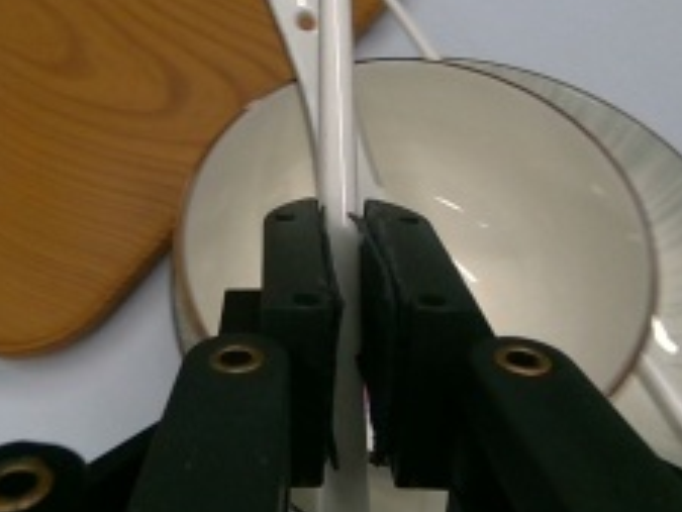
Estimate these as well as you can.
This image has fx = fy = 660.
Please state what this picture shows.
The picture shows a black robotic gripper holding a slender white object above a pale, dark-rimmed bowl.
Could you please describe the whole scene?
A black gripper with brass-coloured fittings holds a long, thin white object over a cream-coloured bowl with a dark rim. Another pale dish is partly visible beneath the bowl, and a brown board with a wood-grain pattern lies nearby. The items rest on a plain, light-coloured surface.
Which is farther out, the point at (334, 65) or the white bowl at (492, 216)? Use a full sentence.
For the point at (334, 65) versus the white bowl at (492, 216), the deeper object is the white bowl.
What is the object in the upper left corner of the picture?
It is a brown board with a wood-grain pattern.
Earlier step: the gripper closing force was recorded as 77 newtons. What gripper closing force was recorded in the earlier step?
The recorded gripper closing force was 77 newtons.
